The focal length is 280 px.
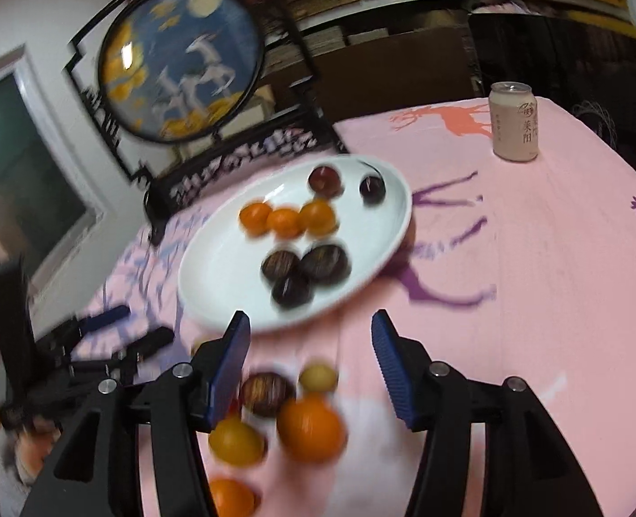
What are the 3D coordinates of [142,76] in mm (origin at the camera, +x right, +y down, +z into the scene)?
(-293, -302, 315)

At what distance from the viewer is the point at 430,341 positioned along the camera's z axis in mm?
170

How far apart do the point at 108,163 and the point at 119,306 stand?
124.0 cm

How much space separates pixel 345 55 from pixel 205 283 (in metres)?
1.021

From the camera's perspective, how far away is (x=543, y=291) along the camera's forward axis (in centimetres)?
15.0

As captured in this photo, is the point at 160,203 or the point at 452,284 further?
the point at 160,203

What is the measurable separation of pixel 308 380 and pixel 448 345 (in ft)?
0.309

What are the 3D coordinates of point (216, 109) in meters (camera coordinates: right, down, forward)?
(-0.169, -0.246, 0.388)

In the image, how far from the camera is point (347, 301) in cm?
21.9

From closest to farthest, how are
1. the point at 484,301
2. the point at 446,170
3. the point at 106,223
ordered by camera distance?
the point at 484,301, the point at 446,170, the point at 106,223

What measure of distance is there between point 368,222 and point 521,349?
18.5 cm

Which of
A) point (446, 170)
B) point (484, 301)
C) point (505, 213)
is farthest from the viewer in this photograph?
point (446, 170)

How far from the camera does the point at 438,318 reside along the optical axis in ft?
0.587

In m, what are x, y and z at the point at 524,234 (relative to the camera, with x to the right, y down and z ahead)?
(0.179, -0.018, 0.190)

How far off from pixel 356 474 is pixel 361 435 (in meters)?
0.026

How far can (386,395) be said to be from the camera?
15.5cm

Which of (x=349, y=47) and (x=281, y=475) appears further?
(x=349, y=47)

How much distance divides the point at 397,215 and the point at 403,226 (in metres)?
0.037

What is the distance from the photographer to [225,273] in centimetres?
29.6

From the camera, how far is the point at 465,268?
0.644 ft

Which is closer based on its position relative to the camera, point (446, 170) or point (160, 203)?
point (446, 170)

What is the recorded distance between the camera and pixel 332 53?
0.864 metres

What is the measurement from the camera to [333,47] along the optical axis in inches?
34.42
